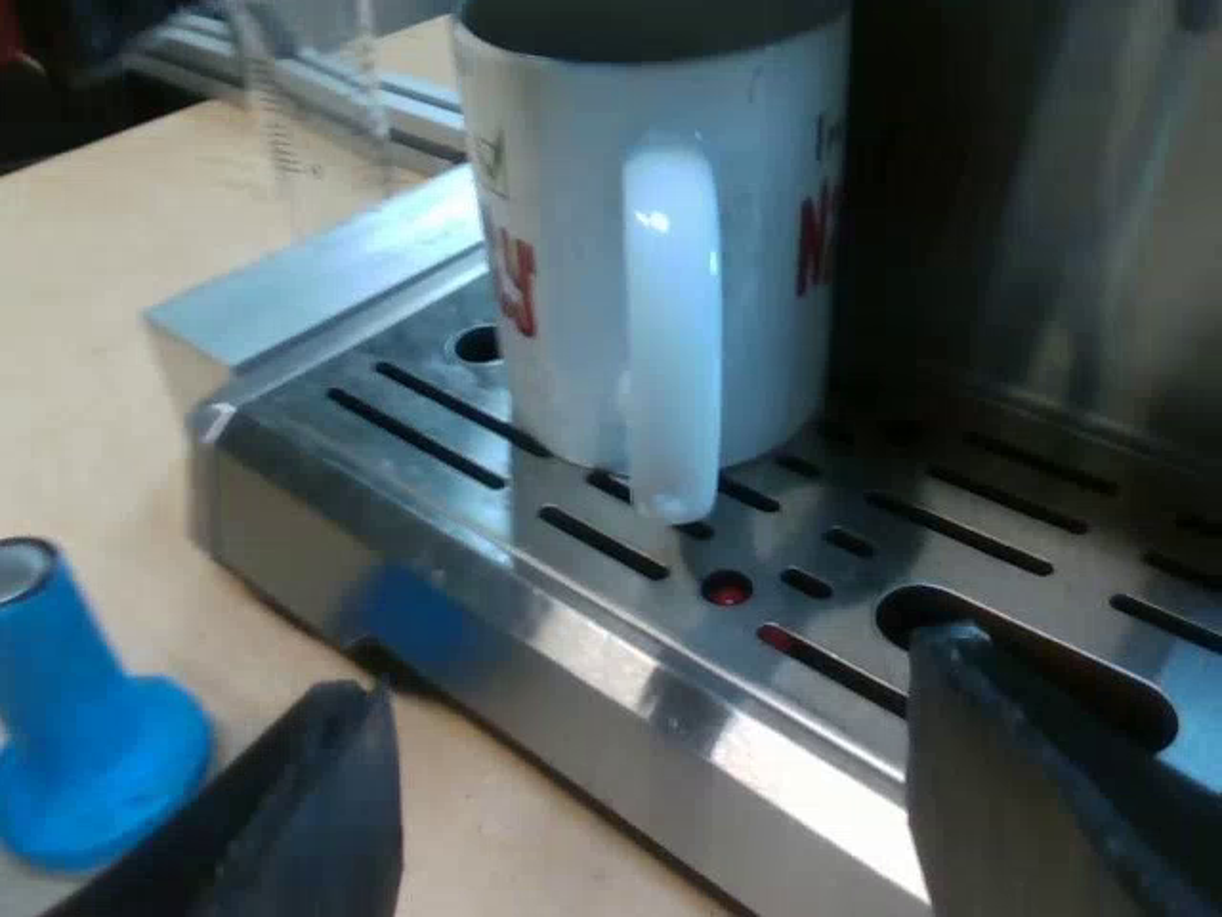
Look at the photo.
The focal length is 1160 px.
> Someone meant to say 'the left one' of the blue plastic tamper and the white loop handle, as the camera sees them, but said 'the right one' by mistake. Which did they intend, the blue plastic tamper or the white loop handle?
The blue plastic tamper
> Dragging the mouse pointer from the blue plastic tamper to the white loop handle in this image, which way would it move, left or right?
Right
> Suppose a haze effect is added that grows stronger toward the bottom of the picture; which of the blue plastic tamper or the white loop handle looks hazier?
The blue plastic tamper
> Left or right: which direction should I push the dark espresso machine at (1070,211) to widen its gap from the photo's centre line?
Right
